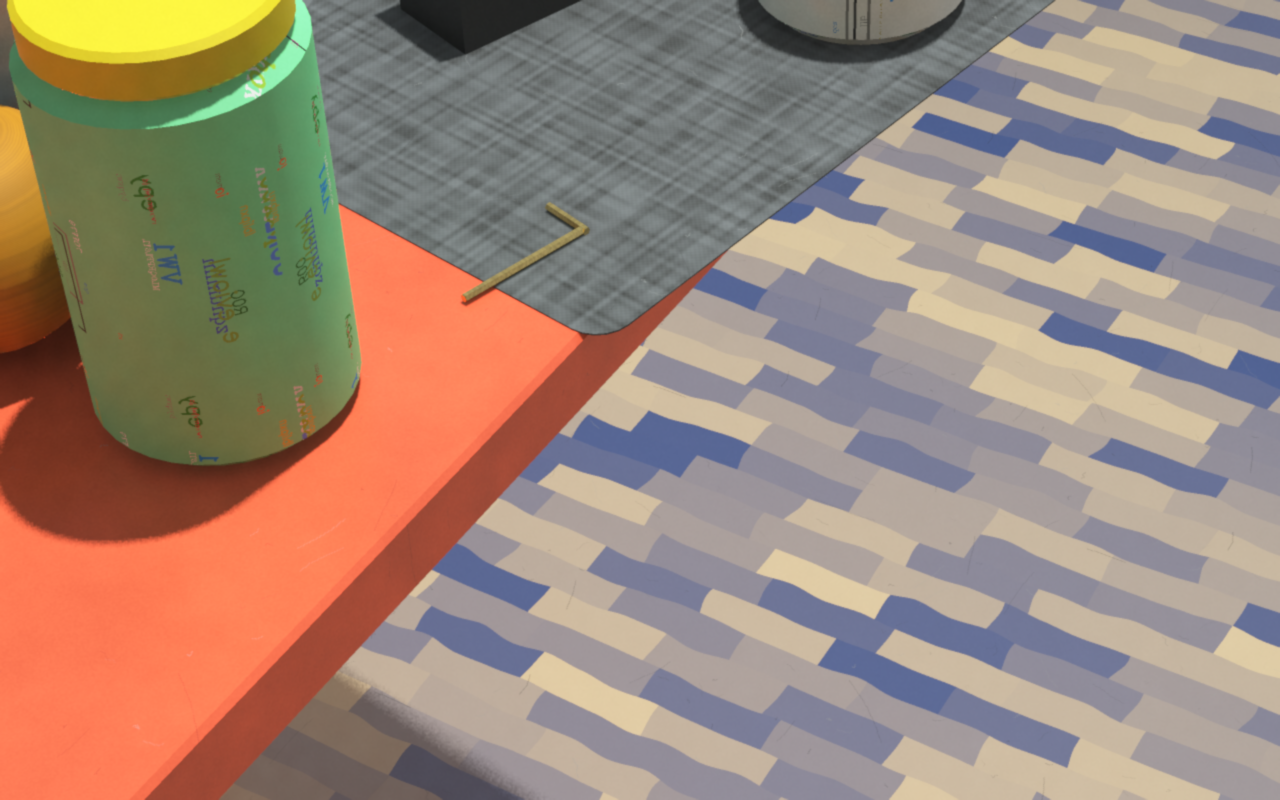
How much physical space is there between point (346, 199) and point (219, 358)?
14.0 cm

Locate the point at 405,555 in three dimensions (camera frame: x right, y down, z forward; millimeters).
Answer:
(-67, 44, 712)

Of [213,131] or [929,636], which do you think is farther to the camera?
[929,636]

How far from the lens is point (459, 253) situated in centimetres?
79.5

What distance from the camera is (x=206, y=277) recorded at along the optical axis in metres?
0.673

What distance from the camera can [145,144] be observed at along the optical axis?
0.642 meters

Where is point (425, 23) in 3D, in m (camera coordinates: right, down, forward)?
(-0.077, -0.135, 0.893)

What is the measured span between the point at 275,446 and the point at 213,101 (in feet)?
0.388

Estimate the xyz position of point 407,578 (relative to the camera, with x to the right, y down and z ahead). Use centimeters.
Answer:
(-6.7, 5.1, 71.7)

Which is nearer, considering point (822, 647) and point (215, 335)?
point (215, 335)

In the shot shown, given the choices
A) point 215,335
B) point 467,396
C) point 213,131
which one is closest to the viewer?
point 213,131

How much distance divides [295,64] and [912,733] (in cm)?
107.4

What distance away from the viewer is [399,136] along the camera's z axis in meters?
0.844

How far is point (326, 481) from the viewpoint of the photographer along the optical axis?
718 mm

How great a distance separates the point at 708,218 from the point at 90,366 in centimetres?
20.6

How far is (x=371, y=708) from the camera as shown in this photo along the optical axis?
1686mm

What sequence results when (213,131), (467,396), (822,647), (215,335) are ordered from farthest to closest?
1. (822,647)
2. (467,396)
3. (215,335)
4. (213,131)

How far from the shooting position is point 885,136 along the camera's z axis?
2.155 meters

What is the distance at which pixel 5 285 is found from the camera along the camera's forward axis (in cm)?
72.6

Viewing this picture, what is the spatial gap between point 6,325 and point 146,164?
0.114 metres

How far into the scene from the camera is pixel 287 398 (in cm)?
71.1

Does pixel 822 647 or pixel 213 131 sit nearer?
pixel 213 131

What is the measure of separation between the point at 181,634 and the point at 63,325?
0.474ft
